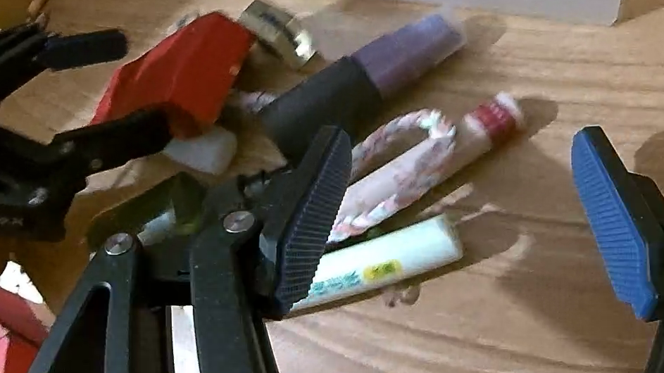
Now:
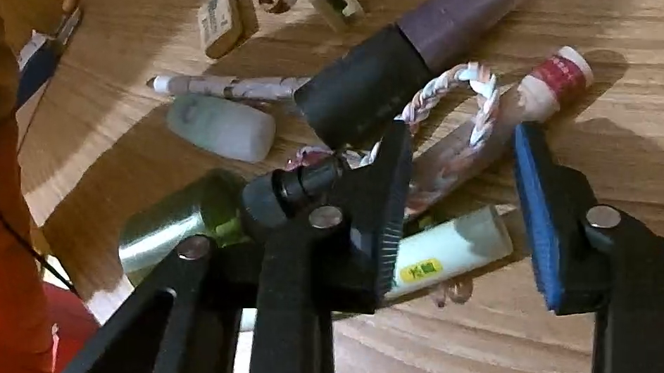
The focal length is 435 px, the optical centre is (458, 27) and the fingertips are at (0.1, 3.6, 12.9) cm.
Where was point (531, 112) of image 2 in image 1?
[467, 147]
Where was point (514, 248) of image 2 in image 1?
[464, 254]
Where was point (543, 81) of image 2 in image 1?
[479, 121]
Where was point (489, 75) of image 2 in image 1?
[435, 110]
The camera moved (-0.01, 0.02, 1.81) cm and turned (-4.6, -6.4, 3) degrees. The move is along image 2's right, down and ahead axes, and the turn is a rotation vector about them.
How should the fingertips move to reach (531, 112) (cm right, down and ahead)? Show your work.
Match in image 1: (467, 147)
Lens distortion: too large to triangulate
Depth by eye ~ 12.6 cm
Right of the camera = (x - centre x) * depth / focal length = (531 - 458) * 12.6 / 435 = 2.1 cm
Down from the camera = (y - centre y) * depth / focal length = (112 - 27) * 12.6 / 435 = 2.5 cm
From the fingertips = (right, down, depth) - fingertips = (2.1, 2.5, 12.6) - (0.1, 3.6, 12.9) = (2.0, -1.1, -0.3) cm
Between the fingers? maybe
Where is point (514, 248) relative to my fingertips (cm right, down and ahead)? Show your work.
Match in image 1: (464, 254)
Lens distortion: too large to triangulate
Depth by eye ~ 11.5 cm
Right of the camera ~ 1.6 cm
Down from the camera ~ 6.5 cm
From the fingertips = (right, down, depth) - fingertips = (1.6, 6.5, 11.5) - (0.1, 3.6, 12.9) = (1.5, 2.9, -1.4) cm
Between the fingers? no
